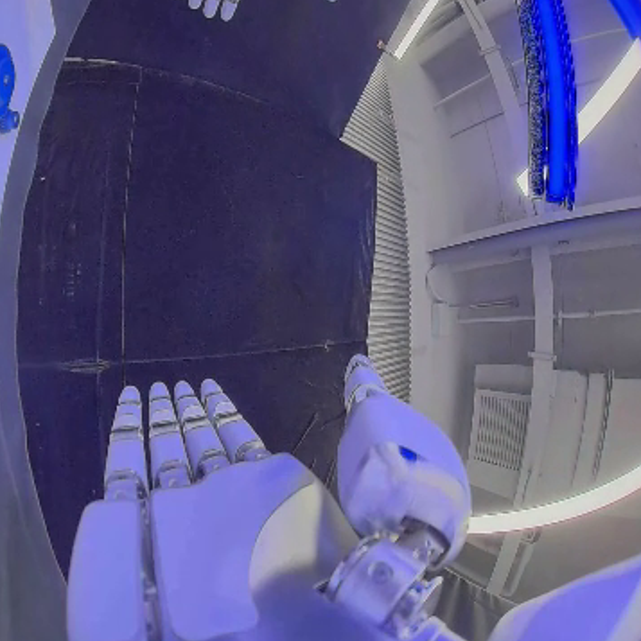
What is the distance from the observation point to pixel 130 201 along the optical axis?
559 millimetres

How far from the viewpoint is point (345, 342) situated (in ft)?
3.497

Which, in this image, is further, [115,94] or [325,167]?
[325,167]

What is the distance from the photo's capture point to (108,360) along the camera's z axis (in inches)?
21.26

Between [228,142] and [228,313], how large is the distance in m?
0.516

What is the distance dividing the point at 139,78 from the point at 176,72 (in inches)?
5.60

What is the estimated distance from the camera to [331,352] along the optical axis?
102.9cm

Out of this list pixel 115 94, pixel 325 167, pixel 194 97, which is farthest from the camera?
pixel 325 167

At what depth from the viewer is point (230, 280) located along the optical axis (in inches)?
31.03

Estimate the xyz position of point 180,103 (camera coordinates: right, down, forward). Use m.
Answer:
(-0.474, -0.634, 0.625)

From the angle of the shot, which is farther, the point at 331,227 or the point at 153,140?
the point at 331,227

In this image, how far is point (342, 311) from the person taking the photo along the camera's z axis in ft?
3.556

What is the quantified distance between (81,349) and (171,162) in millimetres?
572

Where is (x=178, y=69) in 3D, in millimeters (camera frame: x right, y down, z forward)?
(-466, -726, 568)

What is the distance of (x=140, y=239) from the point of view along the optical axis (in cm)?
59.5

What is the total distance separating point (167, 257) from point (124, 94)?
1.709ft

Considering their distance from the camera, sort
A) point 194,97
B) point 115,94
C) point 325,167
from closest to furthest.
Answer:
point 115,94, point 194,97, point 325,167

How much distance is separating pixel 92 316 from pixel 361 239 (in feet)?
3.766

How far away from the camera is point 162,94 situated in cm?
57.8

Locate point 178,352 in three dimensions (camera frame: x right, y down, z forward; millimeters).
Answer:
(-458, 88, 690)

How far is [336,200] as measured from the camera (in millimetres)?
1068

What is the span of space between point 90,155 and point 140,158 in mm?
175

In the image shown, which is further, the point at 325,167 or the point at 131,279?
the point at 325,167
